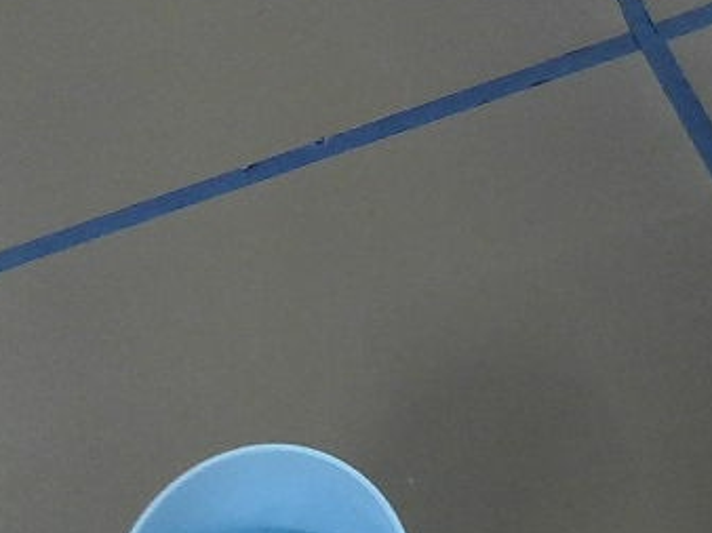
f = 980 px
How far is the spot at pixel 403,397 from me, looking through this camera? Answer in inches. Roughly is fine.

Roughly 13 inches

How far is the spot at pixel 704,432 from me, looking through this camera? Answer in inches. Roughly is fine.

Roughly 12 inches

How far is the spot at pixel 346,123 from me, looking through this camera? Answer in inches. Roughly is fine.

Roughly 16 inches

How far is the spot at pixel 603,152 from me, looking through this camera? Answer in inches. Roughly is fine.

Roughly 14 inches

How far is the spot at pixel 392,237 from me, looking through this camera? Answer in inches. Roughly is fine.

Roughly 14 inches

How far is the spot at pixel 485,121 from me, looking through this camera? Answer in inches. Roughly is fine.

Roughly 15 inches

